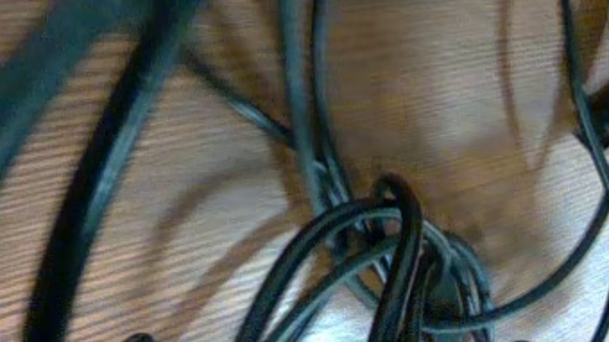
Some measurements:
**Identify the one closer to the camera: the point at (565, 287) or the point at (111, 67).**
the point at (111, 67)

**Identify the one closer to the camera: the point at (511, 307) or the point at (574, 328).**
the point at (511, 307)

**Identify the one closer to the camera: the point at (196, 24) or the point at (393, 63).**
the point at (196, 24)

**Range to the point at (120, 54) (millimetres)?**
117 millimetres

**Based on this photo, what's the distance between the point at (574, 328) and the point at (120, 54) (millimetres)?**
186 millimetres

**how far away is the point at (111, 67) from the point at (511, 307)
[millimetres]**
134 millimetres

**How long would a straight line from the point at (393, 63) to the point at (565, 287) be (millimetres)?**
113 millimetres

